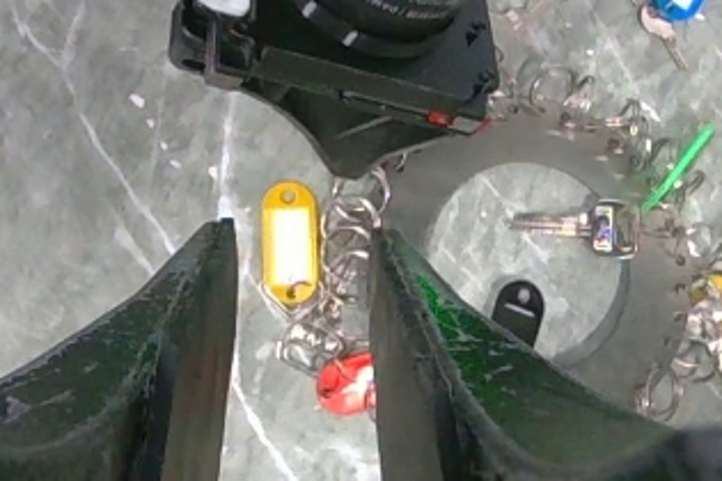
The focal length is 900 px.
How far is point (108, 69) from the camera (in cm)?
37.5
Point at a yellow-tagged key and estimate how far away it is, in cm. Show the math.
Pixel: (289, 207)
Endpoints: (289, 182), (289, 303)
Apparent size = 303 - 182 = 121 px
True size ≈ 4.9 cm
Depth = focal length · true size / apparent size = 900 · 4.9 / 121 = 36.4 cm
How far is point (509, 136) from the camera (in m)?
0.379
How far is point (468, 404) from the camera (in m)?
0.080
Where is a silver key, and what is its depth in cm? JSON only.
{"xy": [649, 19], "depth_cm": 38.7}
